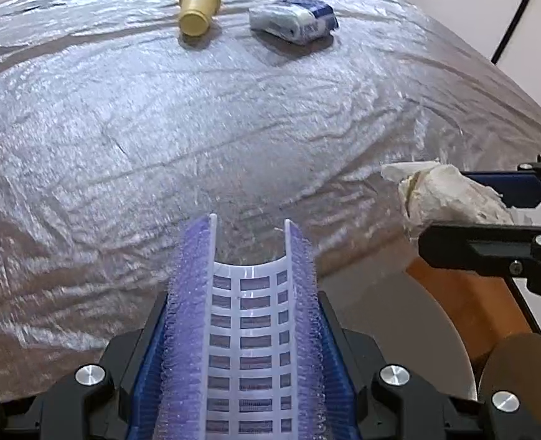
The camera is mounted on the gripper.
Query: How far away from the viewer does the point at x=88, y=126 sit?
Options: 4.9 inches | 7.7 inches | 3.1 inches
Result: 7.7 inches
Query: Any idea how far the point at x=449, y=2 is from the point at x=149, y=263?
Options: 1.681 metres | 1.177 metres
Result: 1.177 metres
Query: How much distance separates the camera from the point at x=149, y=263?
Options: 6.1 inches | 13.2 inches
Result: 6.1 inches
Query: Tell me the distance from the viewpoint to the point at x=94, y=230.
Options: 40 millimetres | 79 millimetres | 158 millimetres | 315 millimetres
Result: 158 millimetres
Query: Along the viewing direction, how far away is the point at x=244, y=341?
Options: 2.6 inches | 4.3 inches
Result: 4.3 inches
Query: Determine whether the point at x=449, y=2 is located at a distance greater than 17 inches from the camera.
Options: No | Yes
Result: Yes
